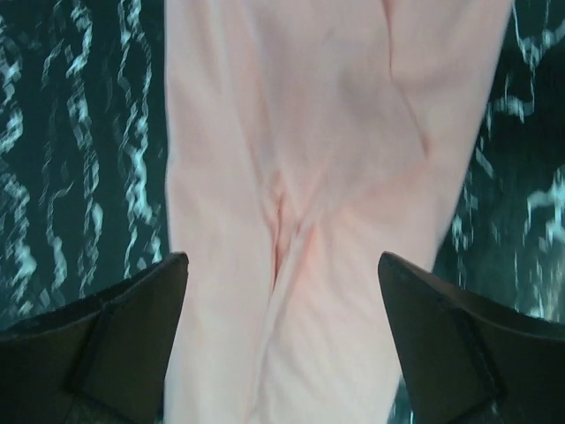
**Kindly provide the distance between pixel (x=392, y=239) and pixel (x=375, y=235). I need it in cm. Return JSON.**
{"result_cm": 1.2}

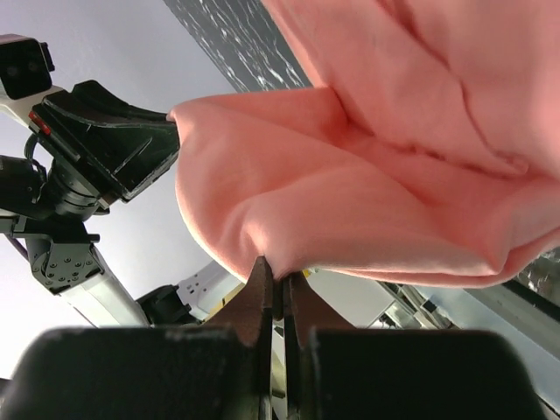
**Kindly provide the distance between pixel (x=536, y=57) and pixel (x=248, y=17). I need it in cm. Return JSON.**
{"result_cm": 28.1}

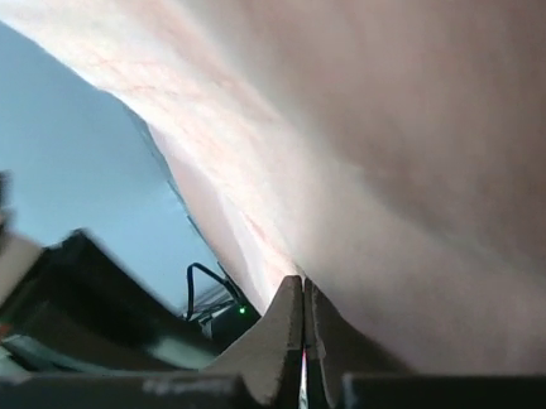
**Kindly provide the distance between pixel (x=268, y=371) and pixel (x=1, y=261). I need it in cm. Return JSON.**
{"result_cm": 21.4}

